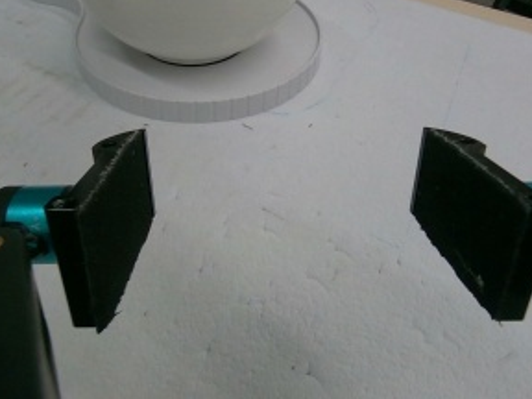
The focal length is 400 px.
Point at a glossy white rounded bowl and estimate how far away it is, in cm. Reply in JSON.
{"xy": [194, 8], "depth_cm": 19.1}
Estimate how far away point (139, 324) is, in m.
0.155
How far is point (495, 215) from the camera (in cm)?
7.9
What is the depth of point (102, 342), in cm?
15.0
